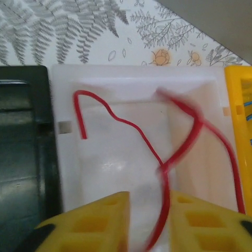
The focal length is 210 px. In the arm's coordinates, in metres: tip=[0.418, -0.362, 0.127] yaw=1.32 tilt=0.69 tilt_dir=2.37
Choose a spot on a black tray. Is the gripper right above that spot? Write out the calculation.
Black tray: at (10, 147)
Spot straight below the gripper: (103, 178)
Error right in the picture ~ -0.061 m
Error up in the picture ~ 0.026 m
Picture right, in the arm's axes = (cos(yaw), sin(yaw)) = (cos(1.32), sin(1.32)) = (0.248, 0.969)
Picture up, in the arm's axes = (-sin(yaw), cos(yaw)) = (-0.969, 0.248)
Move = error right * picture right + error up * picture up = -0.061 * (0.248, 0.969) + 0.026 * (-0.969, 0.248) = (-0.040, -0.053) m
Goal = tip + move = (0.418, -0.362) + (-0.040, -0.053) = (0.378, -0.415) m
Distance to move = sqrt((-0.040)**2 + (-0.053)**2) = 0.066 m
Lined up (within 0.02 m)? 0.066 >= 0.02, so no
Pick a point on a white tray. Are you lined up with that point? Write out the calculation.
White tray: at (68, 158)
Spot straight below the gripper: (103, 178)
Error right in the picture ~ -0.034 m
Error up in the picture ~ 0.020 m
Picture right, in the arm's axes = (cos(yaw), sin(yaw)) = (cos(1.32), sin(1.32)) = (0.248, 0.969)
Picture up, in the arm's axes = (-sin(yaw), cos(yaw)) = (-0.969, 0.248)
Move = error right * picture right + error up * picture up = -0.034 * (0.248, 0.969) + 0.020 * (-0.969, 0.248) = (-0.028, -0.028) m
Goal = tip + move = (0.418, -0.362) + (-0.028, -0.028) = (0.390, -0.390) m
Distance to move = sqrt((-0.028)**2 + (-0.028)**2) = 0.040 m
Lined up (within 0.02 m)? 0.040 >= 0.02, so no
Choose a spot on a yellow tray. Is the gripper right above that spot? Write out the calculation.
Yellow tray: at (231, 94)
Spot straight below the gripper: (103, 178)
Error right in the picture ~ 0.077 m
Error up in the picture ~ 0.064 m
Picture right, in the arm's axes = (cos(yaw), sin(yaw)) = (cos(1.32), sin(1.32)) = (0.248, 0.969)
Picture up, in the arm's axes = (-sin(yaw), cos(yaw)) = (-0.969, 0.248)
Move = error right * picture right + error up * picture up = 0.077 * (0.248, 0.969) + 0.064 * (-0.969, 0.248) = (-0.043, 0.090) m
Goal = tip + move = (0.418, -0.362) + (-0.043, 0.090) = (0.375, -0.272) m
Distance to move = sqrt((-0.043)**2 + 0.090**2) = 0.100 m
Lined up (within 0.02 m)? 0.100 >= 0.02, so no
